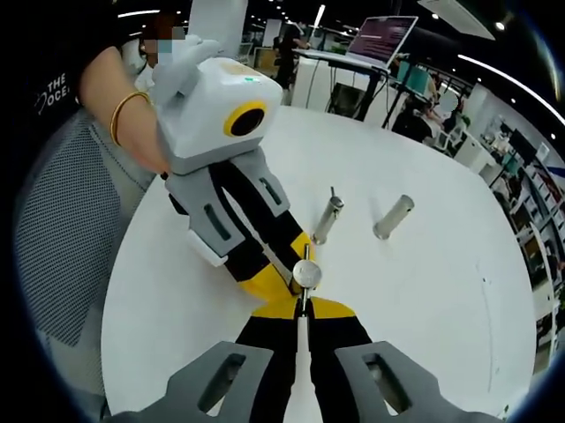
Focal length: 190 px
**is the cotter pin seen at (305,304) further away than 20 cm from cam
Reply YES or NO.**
NO

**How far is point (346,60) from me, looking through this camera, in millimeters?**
351

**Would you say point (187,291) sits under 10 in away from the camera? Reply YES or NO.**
YES

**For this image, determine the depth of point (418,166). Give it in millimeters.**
382

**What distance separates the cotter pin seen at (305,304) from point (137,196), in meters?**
0.274

